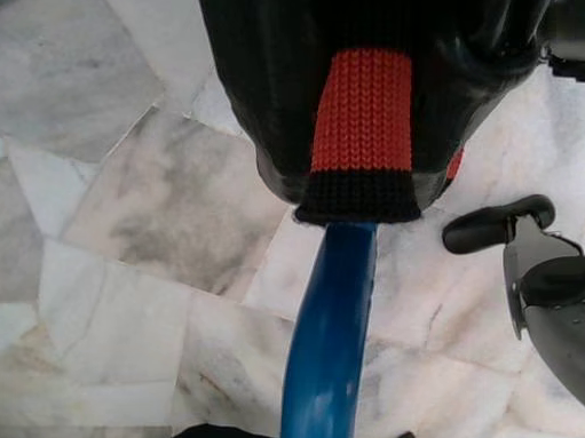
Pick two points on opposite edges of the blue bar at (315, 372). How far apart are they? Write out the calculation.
True span ≈ 1.2 cm
Endpoints: (286, 369), (360, 378)
Span in pixels = √((360 - 286)² + (378 - 369)²) = 75 px
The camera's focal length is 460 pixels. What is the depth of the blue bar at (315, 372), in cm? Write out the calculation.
Distance from the camera = focal length · true span / span in pixels = 460 · 1.2 / 75 = 7.4 cm
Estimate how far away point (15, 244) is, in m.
0.863
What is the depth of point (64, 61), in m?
0.753
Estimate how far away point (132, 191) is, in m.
0.809
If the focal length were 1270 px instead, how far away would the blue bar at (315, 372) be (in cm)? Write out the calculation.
Distance from the camera = focal length · true span / span in pixels = 1270 · 1.2 / 75 = 20.3 cm
